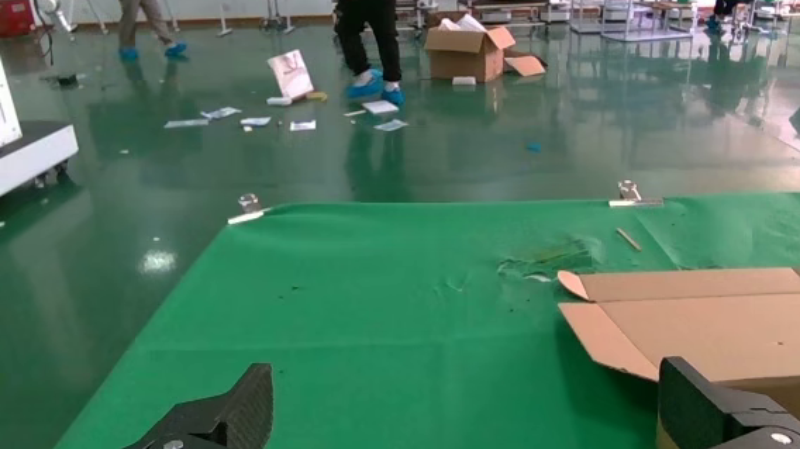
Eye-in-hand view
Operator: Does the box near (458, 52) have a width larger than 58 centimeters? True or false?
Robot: false
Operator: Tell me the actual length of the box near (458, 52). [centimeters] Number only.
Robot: 55
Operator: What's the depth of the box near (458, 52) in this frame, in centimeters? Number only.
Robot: 405
